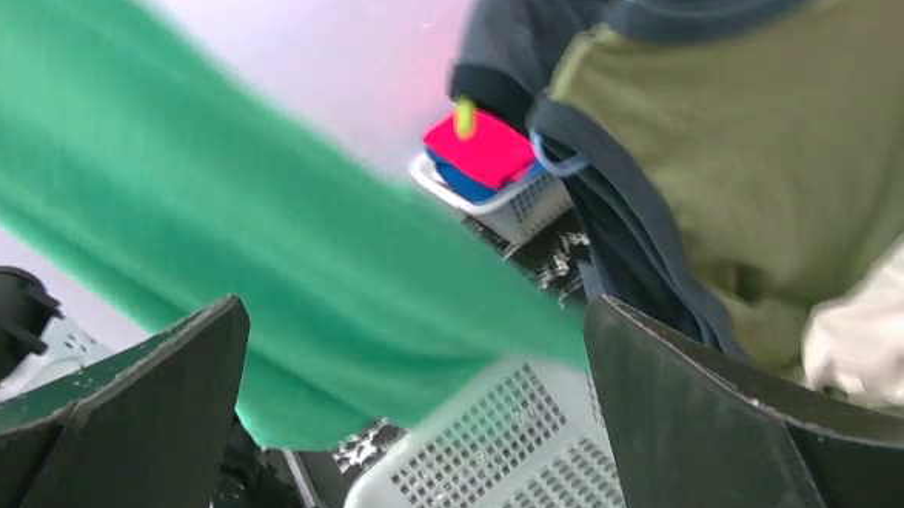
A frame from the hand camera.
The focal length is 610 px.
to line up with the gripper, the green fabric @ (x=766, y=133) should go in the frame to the left.
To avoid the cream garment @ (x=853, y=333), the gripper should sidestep left.
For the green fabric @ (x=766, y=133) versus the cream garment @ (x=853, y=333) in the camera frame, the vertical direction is up.
